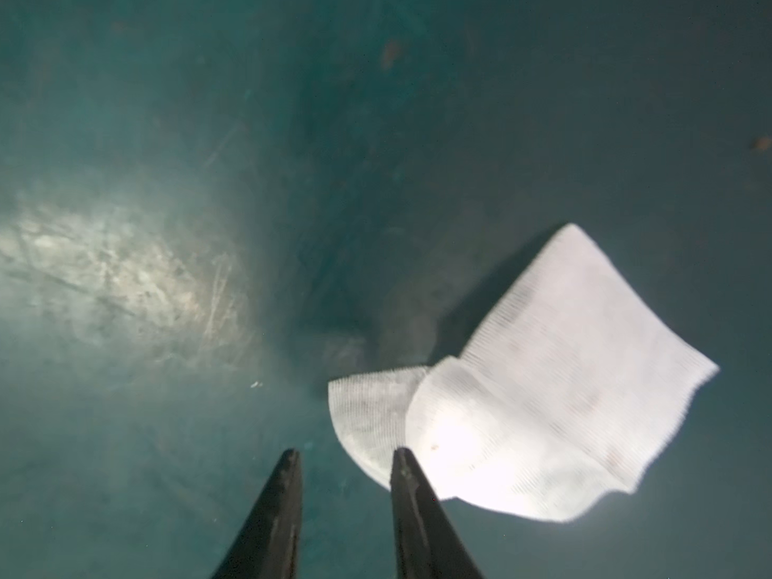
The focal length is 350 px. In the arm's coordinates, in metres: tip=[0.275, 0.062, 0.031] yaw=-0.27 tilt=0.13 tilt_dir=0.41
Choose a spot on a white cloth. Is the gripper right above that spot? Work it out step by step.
White cloth: at (563, 399)
Where the gripper would land: (347, 409)
Gap right in the image ≈ 0.070 m
Gap up in the image ≈ 0.004 m
Image right, in the arm's axes = (cos(yaw), sin(yaw)) = (cos(-0.27), sin(-0.27)) = (0.964, -0.267)
Image up, in the arm's axes = (-sin(yaw), cos(yaw)) = (0.267, 0.964)
Move = gap right × image right + gap up × image up = 0.070 × (0.964, -0.267) + 0.004 × (0.267, 0.964) = (0.069, -0.015) m
Target = tip + move = (0.275, 0.062) + (0.069, -0.015) = (0.344, 0.047) m
Length of the move = √(0.069² + (-0.015)²) = 0.071 m
Lined up (within 0.02 m)? 0.071 ≥ 0.02, so no
